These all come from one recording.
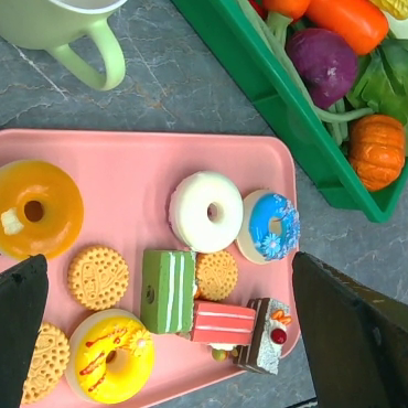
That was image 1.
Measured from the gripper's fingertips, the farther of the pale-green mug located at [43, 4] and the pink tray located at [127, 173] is the pink tray.
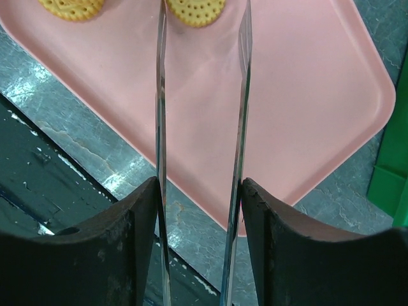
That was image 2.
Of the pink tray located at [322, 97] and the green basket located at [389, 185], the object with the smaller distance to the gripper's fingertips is the pink tray.
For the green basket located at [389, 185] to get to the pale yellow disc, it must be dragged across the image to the left.
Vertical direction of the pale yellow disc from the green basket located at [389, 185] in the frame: up
